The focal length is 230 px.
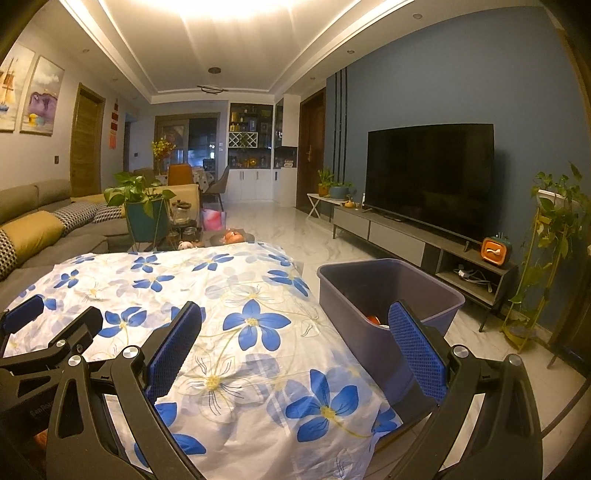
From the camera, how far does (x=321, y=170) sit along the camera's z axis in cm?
377.8

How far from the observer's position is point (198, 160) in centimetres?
465.0

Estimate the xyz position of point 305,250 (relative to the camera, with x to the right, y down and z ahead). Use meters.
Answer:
(0.113, 0.081, 2.338)

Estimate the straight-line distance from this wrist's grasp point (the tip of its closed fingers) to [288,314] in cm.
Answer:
24.5

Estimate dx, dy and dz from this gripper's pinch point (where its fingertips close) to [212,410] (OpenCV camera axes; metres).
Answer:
(-0.098, 0.162, 0.073)

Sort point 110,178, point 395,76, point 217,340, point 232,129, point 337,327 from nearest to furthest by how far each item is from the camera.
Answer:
point 217,340, point 337,327, point 395,76, point 110,178, point 232,129

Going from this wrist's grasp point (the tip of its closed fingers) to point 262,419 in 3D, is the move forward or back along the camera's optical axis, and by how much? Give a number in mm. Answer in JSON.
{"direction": "forward", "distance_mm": 77}

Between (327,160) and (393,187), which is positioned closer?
(393,187)

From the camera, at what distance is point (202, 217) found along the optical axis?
2370 mm

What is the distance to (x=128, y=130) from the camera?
3.63 metres

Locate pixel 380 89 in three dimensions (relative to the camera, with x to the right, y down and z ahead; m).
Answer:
(1.001, -1.777, 2.090)

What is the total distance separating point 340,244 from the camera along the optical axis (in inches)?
99.48

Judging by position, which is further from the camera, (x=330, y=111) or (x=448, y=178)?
(x=330, y=111)

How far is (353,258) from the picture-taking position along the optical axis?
2.13m

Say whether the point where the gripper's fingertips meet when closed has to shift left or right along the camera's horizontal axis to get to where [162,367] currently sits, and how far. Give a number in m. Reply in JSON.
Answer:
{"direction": "left", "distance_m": 0.051}

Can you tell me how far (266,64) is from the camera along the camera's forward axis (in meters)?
3.00

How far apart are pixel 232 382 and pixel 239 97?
5.50 metres

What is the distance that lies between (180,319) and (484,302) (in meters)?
1.52

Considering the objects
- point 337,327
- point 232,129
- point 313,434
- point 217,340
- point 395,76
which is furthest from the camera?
point 232,129

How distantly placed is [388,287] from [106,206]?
2.55 metres

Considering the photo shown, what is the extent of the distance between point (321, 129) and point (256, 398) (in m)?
4.10

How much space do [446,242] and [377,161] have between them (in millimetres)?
1150

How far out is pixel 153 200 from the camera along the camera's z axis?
0.69 m

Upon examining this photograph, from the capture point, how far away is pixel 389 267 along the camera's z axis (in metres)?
0.52

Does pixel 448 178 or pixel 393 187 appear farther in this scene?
pixel 393 187

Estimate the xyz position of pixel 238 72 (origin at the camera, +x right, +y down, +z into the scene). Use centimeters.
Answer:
(-102.6, -310.6, 323.9)

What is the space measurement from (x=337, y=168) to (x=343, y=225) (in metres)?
1.21
